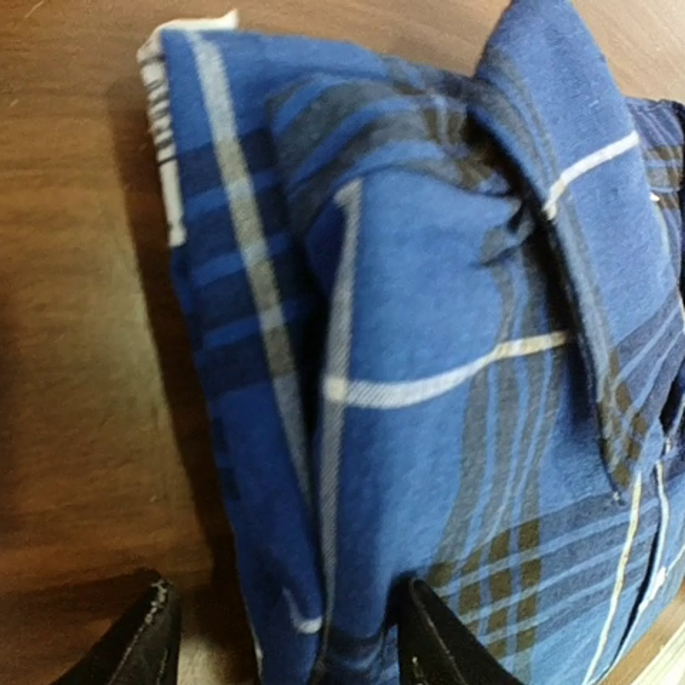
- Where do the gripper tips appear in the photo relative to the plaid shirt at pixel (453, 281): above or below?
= below
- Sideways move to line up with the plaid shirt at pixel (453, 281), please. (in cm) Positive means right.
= 2.4
